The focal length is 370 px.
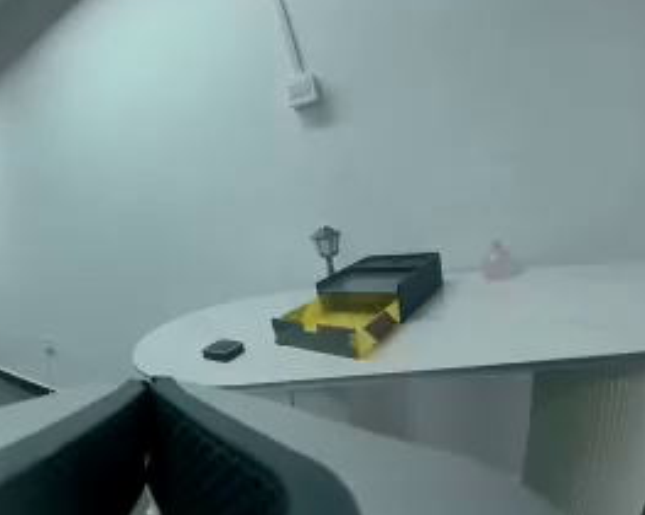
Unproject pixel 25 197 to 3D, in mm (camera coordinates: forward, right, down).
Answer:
(1604, -1634, -308)

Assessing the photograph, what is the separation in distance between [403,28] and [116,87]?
3.687 ft

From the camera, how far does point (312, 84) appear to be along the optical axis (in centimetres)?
103.4

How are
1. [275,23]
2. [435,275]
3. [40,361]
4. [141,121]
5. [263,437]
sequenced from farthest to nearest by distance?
1. [40,361]
2. [141,121]
3. [275,23]
4. [435,275]
5. [263,437]

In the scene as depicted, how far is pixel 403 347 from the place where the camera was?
689 millimetres

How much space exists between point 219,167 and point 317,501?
1.253 meters

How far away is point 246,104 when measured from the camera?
1.139 m

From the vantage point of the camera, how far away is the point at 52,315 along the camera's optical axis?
67.00 inches

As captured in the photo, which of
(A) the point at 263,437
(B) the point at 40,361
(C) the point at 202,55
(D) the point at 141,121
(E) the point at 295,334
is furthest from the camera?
(B) the point at 40,361

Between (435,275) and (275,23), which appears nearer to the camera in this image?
(435,275)

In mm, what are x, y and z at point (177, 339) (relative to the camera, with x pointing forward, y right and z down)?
(843, -330, 206)

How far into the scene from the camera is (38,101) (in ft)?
4.718

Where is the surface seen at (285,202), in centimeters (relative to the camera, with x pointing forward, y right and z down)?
(117.9, -11.0, -17.2)

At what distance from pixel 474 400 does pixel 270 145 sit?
88.2 cm

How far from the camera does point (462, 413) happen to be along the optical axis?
0.603m

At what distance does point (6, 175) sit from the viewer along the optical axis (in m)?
1.640

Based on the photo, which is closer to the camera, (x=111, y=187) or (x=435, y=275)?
(x=435, y=275)

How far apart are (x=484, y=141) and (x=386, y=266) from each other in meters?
0.417

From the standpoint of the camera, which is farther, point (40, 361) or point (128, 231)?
point (40, 361)

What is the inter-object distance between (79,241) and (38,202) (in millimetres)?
422

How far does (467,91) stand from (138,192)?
119.0cm

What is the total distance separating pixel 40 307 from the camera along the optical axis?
1731mm

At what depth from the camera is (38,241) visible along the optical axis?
1.634 m
